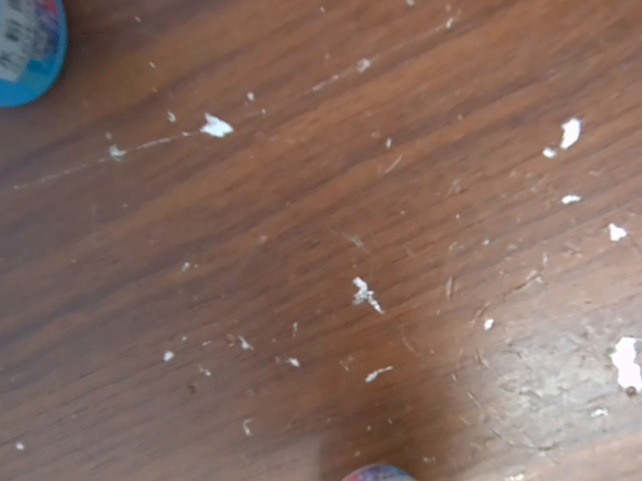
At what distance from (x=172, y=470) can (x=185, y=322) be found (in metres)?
0.041

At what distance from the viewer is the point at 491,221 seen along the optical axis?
10.3cm

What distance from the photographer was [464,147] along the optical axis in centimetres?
10.2

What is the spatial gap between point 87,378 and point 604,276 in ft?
0.446

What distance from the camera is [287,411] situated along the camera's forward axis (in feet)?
0.384

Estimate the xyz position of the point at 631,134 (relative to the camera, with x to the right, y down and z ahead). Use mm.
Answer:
(71, -23, 95)

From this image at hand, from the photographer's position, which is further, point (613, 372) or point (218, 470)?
point (218, 470)

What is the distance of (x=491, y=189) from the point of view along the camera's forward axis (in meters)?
0.102

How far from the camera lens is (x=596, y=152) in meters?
0.097

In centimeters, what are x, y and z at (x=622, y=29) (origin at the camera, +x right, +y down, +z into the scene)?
(6.6, -4.3, 9.3)

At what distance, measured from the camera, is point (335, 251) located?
0.360ft

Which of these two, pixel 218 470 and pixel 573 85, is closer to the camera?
pixel 573 85

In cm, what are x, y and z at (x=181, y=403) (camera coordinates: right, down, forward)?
(-3.6, 4.1, 12.2)

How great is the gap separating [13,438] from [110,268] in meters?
0.057

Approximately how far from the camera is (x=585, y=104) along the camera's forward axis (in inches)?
3.78

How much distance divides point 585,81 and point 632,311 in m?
0.053

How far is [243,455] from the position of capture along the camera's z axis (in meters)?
0.121

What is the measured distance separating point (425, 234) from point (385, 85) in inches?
1.30

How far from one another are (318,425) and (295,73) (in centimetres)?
8.2

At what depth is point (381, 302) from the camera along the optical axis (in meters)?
0.109
